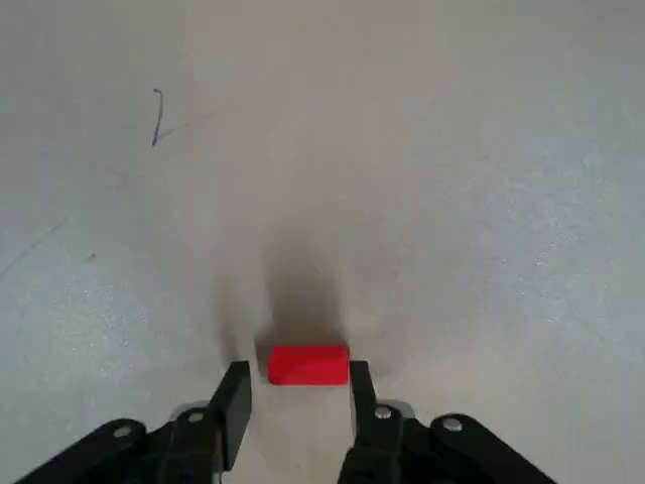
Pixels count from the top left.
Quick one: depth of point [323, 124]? Estimated at 14.7 cm.
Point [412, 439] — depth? Somewhere near 10.1 cm.
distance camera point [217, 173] Approximately 15.0 cm.
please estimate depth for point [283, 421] About 17.0 cm from the camera.
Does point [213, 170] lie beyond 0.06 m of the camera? yes
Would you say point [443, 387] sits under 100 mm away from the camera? no
